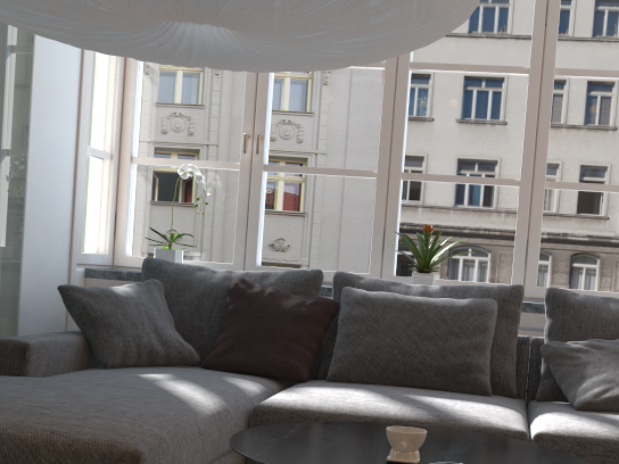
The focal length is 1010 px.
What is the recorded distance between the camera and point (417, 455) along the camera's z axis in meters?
2.18

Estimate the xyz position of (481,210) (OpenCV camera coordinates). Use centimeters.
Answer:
(1022, -123, 5959)

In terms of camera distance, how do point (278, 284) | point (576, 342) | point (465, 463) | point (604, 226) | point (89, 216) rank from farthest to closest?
1. point (604, 226)
2. point (89, 216)
3. point (278, 284)
4. point (576, 342)
5. point (465, 463)

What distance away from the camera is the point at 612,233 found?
56185 millimetres

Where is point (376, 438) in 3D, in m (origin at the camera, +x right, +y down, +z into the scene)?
(0.17, 0.51, 2.47)

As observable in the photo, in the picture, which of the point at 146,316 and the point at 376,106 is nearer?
the point at 146,316

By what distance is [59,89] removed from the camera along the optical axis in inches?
178

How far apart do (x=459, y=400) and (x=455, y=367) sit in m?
0.29

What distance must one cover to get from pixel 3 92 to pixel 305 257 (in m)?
58.3

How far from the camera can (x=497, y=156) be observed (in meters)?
59.5

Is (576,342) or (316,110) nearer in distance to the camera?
(576,342)

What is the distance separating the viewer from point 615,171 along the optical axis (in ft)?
185

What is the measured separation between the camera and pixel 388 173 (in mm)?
4930

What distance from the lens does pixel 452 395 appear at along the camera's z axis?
12.5 feet

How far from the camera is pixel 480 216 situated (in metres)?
59.6

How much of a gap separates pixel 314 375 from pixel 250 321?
0.42 metres

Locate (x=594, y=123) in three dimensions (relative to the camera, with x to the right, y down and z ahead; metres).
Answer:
(16.16, -6.13, 57.20)

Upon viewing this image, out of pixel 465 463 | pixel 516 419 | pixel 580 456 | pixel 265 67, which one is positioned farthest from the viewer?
pixel 516 419

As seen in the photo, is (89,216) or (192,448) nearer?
(192,448)

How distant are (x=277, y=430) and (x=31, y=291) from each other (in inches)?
85.5

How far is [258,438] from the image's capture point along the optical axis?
2.35m

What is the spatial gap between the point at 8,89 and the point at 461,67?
208 centimetres

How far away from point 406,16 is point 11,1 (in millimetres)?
944
